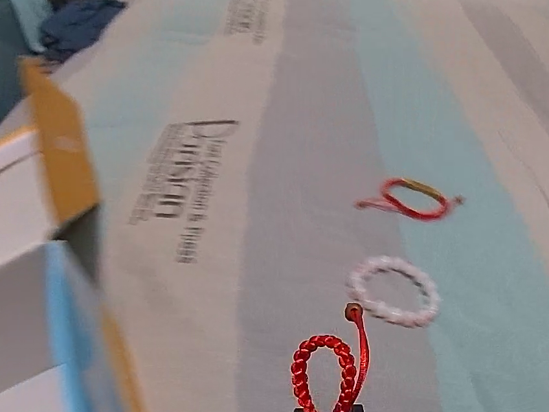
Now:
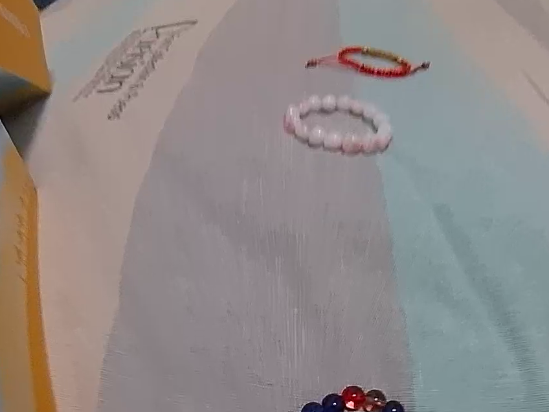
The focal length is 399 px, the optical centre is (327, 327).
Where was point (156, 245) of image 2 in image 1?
out of view
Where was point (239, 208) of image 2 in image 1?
[327, 386]
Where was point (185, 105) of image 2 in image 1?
[254, 255]
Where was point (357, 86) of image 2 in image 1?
[403, 232]
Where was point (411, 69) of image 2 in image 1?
[448, 207]
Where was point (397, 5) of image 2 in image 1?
[424, 104]
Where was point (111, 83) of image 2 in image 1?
[167, 204]
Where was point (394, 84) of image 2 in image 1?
[435, 227]
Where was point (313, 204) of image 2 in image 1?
[384, 381]
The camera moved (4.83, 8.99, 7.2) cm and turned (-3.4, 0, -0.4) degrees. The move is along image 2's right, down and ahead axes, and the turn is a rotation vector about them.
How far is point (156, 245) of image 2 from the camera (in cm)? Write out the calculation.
Same point in image 1: out of view, so can't triangulate
Depth by eye ≈ 19.7 cm
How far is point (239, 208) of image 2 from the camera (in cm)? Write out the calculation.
Same point in image 1: (327, 386)
Lens distortion: too large to triangulate
Depth by eye ≈ 20.9 cm
